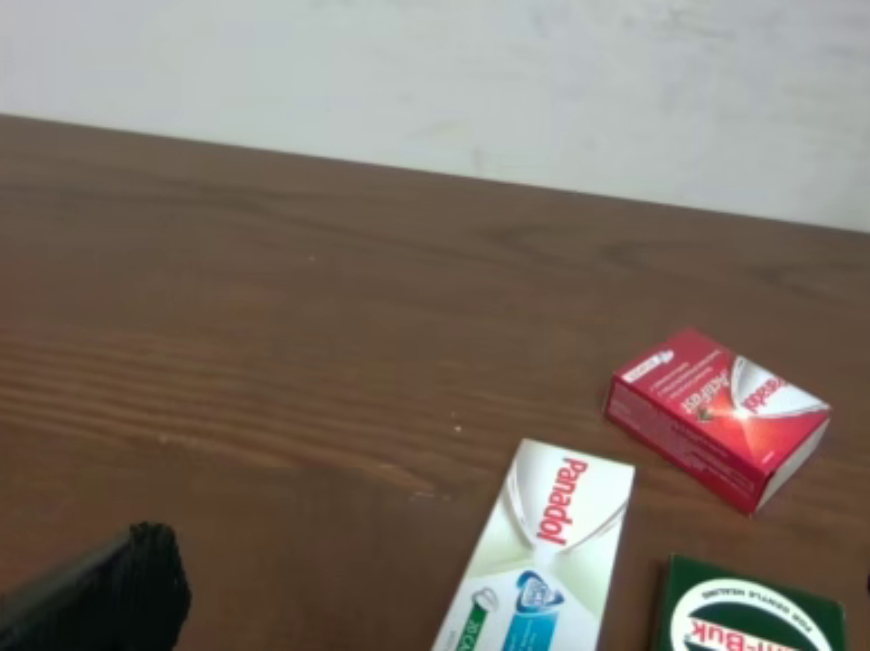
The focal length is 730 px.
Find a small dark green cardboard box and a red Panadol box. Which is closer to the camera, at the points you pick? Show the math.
Small dark green cardboard box: at (752, 643), depth ≈ 24.6 cm
Red Panadol box: at (696, 399), depth ≈ 34.7 cm
Depths: 24.6 < 34.7
Closer to the camera: small dark green cardboard box
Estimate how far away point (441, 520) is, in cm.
30.9
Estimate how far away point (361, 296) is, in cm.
44.6
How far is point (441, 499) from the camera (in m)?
0.317
